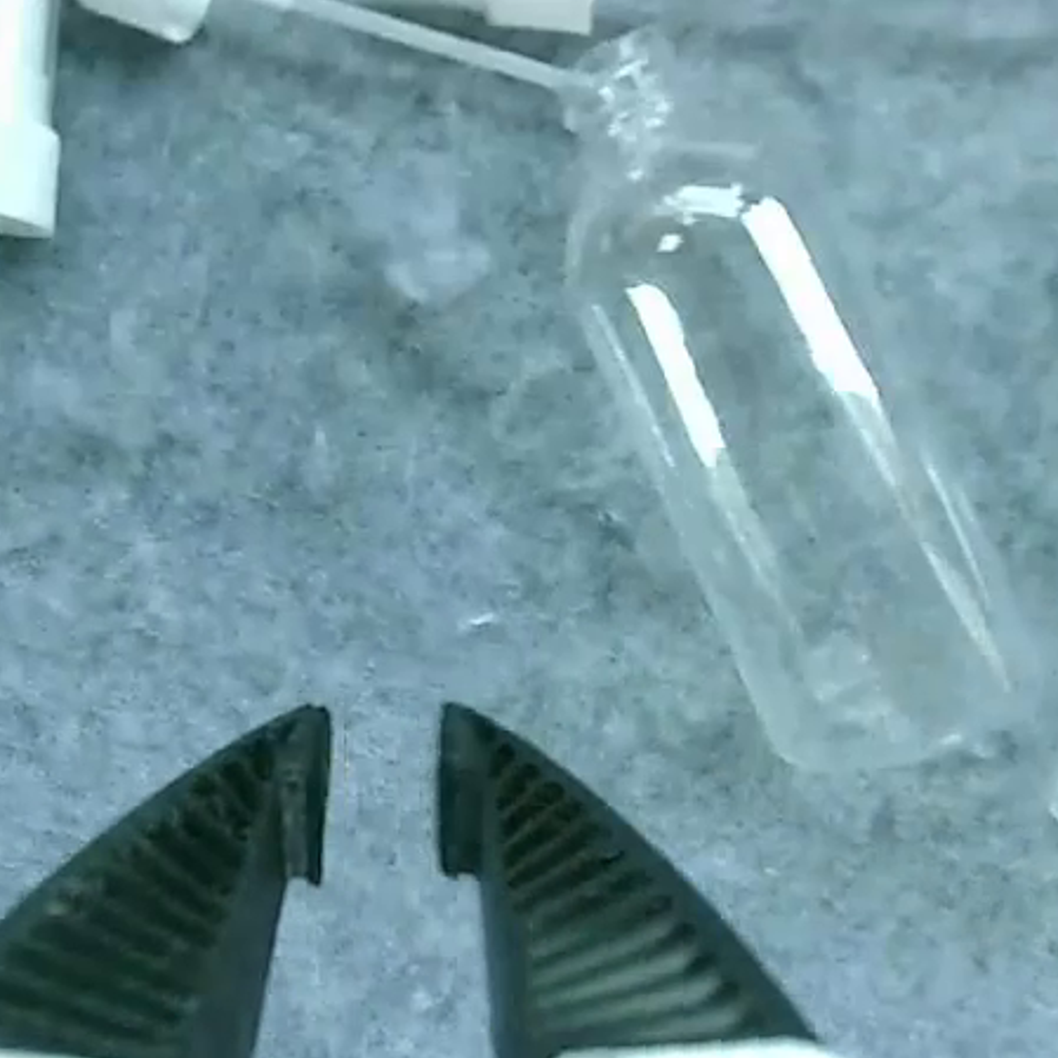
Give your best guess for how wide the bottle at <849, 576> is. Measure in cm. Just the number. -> 4.7
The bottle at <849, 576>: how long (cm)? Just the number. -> 13.5
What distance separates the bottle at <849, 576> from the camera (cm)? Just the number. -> 18.5
